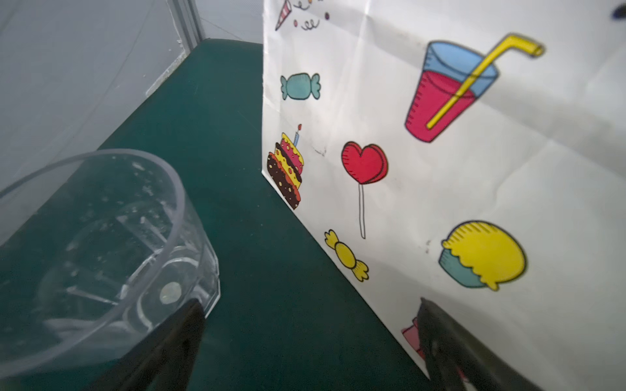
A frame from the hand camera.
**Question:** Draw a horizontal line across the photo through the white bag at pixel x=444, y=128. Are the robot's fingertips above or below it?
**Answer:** below

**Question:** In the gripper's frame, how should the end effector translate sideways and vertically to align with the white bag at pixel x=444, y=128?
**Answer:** 1.8 inches right, then 2.8 inches up

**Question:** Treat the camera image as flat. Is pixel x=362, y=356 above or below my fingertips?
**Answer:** below

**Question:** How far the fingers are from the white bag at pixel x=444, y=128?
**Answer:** 3.4 inches

